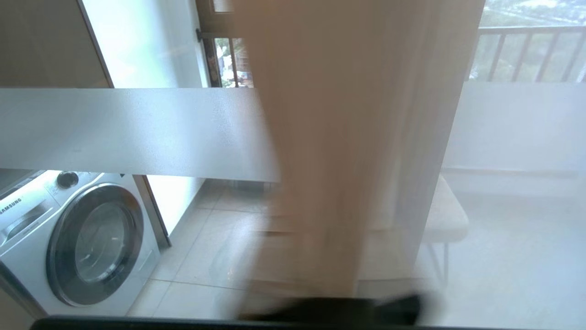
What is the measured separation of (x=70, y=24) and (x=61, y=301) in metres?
1.01

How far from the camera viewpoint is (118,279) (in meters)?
1.29

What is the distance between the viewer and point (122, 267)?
4.300ft

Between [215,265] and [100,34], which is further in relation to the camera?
[215,265]

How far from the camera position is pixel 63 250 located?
1016mm

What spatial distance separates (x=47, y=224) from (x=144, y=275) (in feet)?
2.15

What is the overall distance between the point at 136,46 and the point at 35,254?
37.30 inches

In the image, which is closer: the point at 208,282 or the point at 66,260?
the point at 66,260

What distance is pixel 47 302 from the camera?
3.218 ft

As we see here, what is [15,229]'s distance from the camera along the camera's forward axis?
879mm

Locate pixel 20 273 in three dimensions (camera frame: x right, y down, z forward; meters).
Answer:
(-0.856, 0.321, 0.897)

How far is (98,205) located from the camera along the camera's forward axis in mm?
1147

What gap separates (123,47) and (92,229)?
2.582 ft

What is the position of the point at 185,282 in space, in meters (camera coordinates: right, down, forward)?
(-0.586, 0.599, 1.550)

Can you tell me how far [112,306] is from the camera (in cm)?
128.4

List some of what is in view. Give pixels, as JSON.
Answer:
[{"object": "tan cloth", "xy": [348, 151]}]

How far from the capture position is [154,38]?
4.762 ft

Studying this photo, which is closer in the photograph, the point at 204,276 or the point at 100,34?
the point at 100,34
